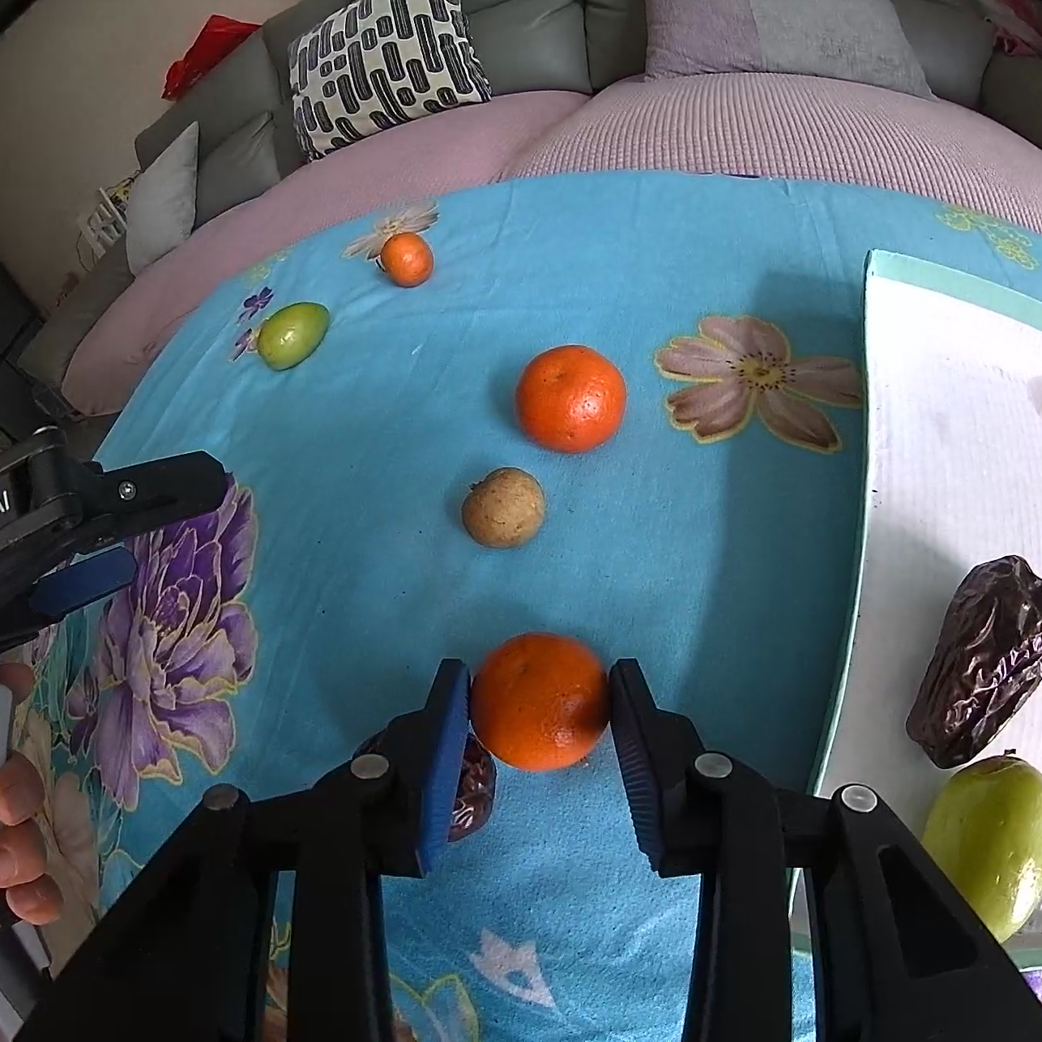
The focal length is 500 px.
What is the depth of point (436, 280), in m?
0.268
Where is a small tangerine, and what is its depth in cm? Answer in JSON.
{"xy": [407, 258], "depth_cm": 25.7}
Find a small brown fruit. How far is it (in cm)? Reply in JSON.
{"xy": [503, 506], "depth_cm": 15.1}
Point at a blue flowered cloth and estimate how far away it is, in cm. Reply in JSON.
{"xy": [391, 442], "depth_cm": 20.8}
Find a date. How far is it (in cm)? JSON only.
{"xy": [473, 787], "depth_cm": 11.7}
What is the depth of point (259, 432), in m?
0.250
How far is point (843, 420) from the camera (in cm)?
14.9
